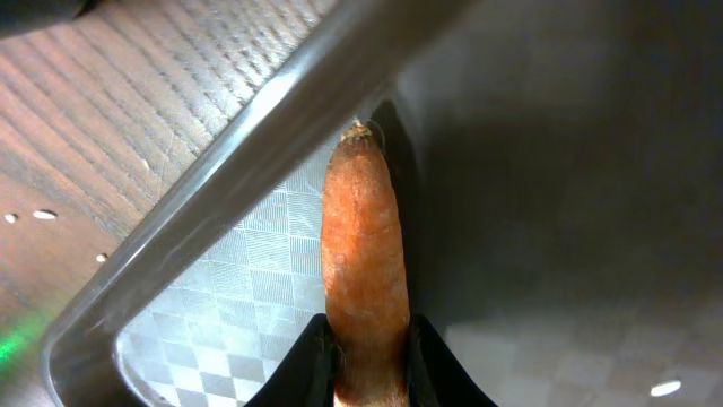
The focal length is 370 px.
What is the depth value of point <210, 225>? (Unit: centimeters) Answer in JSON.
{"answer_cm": 9.8}
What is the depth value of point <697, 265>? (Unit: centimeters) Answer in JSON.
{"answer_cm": 8.0}
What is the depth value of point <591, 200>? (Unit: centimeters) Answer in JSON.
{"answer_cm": 7.8}
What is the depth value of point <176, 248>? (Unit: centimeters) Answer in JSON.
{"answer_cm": 10.3}
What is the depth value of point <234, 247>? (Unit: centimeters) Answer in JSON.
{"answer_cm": 10.0}
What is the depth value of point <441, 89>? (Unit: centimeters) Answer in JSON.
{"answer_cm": 7.2}
